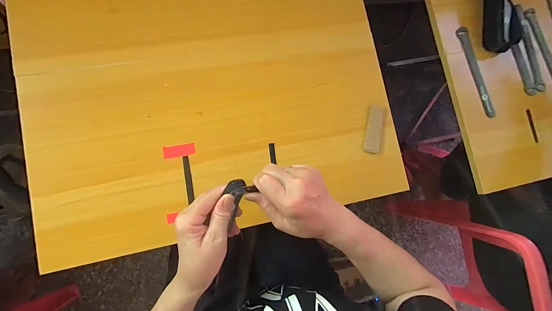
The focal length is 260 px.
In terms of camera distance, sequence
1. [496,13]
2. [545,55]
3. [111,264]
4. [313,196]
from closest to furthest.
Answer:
[313,196] < [496,13] < [545,55] < [111,264]

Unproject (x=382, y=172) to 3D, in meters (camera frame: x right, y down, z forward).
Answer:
(0.188, 0.031, 0.452)

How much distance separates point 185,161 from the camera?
410 mm

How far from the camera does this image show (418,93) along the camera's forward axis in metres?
1.077

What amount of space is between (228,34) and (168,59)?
11.1 cm

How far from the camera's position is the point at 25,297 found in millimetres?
835

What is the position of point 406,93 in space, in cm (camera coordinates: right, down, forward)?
(57.8, -27.3, 113.8)

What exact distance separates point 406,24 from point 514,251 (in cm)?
93.6

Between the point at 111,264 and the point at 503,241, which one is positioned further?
the point at 111,264

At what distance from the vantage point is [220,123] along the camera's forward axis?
429mm

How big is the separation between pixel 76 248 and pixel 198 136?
24.5cm

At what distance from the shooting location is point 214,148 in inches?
16.63

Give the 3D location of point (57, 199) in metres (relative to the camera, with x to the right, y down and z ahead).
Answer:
(-0.318, 0.064, 0.374)

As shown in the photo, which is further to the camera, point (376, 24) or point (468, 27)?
point (376, 24)

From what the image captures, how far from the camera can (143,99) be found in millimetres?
411

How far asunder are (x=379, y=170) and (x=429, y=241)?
0.866 m

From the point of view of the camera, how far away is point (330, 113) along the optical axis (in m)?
0.459

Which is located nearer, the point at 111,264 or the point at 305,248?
the point at 305,248

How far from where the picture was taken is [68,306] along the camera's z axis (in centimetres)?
85.4

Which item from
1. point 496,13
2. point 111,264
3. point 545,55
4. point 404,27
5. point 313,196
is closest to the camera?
point 313,196

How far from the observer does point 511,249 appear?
57.3 centimetres

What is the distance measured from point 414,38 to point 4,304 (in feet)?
5.685

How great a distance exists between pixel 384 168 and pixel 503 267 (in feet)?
1.536
